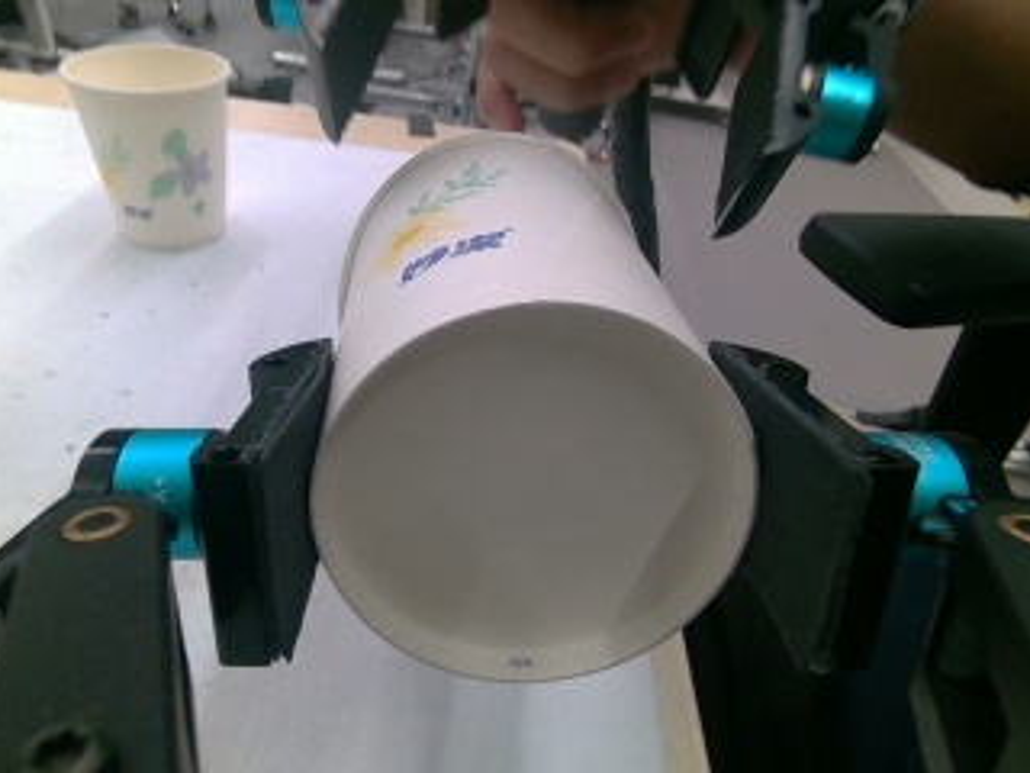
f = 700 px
- What would the paper cup at [117, 91] measure tip to tip?
- 9.7 cm
- Tell me the width of the paper cup at [117, 91] in the real world.
- 5.7 cm
